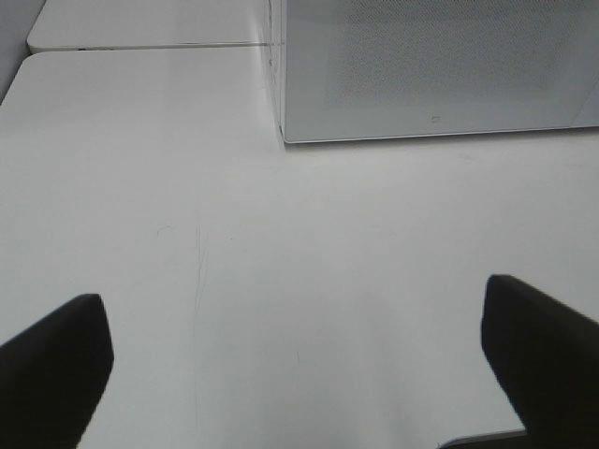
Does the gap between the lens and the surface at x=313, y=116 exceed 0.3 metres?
yes
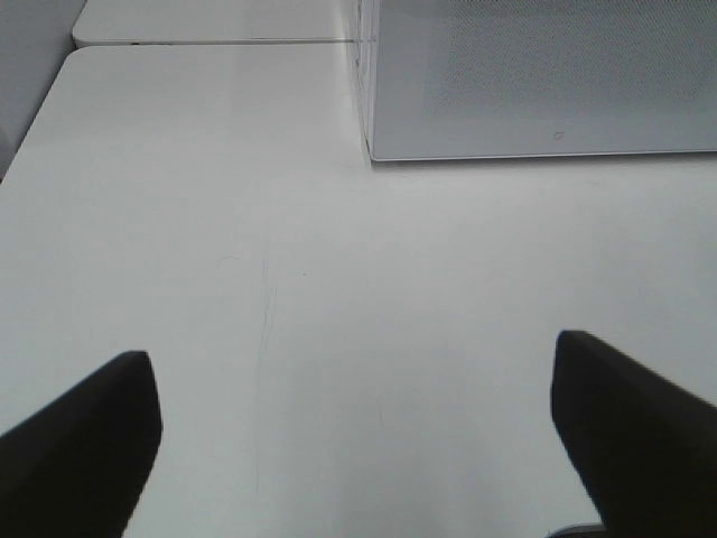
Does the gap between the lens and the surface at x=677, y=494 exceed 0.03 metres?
yes
